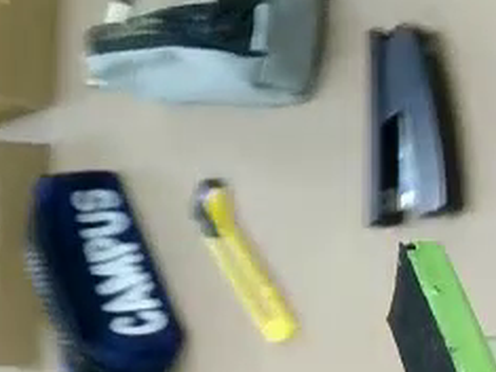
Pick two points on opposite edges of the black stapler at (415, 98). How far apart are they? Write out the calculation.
Actual size ≈ 11.2 cm
Edge pixels: (415, 28), (415, 214)
Size in pixels = 214 - 28 = 186 px
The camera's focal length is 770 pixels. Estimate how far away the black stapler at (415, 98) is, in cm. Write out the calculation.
Depth = focal length × actual size / size in pixels = 770 × 11.2 / 186 = 46.4 cm
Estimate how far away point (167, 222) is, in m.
0.643
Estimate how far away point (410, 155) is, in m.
0.436
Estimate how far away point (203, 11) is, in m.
0.510
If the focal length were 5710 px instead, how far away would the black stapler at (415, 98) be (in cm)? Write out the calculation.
Depth = focal length × actual size / size in pixels = 5710 × 11.2 / 186 = 343.8 cm
